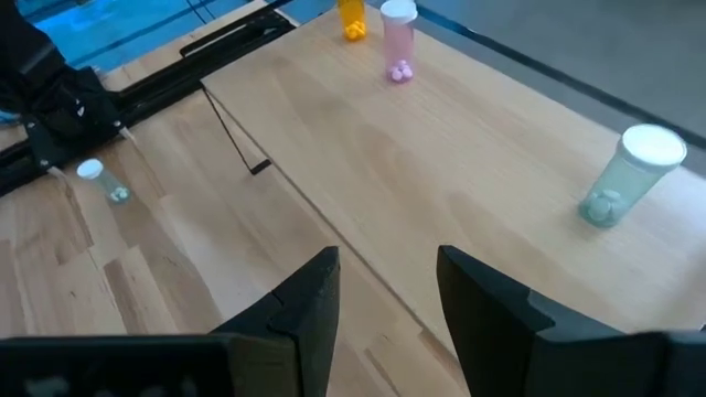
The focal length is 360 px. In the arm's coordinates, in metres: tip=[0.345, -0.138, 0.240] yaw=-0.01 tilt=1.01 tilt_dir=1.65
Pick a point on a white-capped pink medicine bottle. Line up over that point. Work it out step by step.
White-capped pink medicine bottle: at (395, 29)
Where the gripper would land: (406, 348)
Error right in the image ≈ 0.010 m (as if seen from straight overhead; perspective puts the point's pixel left of the landing spot)
Error up in the image ≈ 0.217 m
Image right, in the arm's axes = (cos(yaw), sin(yaw)) = (cos(-0.01), sin(-0.01)) = (1.000, -0.010)
Image up, in the arm's axes = (-sin(yaw), cos(yaw)) = (0.010, 1.000)
Move = error right × image right + error up × image up = 0.010 × (1.000, -0.010) + 0.217 × (0.010, 1.000) = (0.012, 0.217) m
New position = tip + move = (0.345, -0.138) + (0.012, 0.217) = (0.357, 0.079) m
Distance to move = √(0.012² + 0.217²) = 0.217 m
Lined up before moving (within 0.02 m)? 0.217 ≥ 0.02, so no
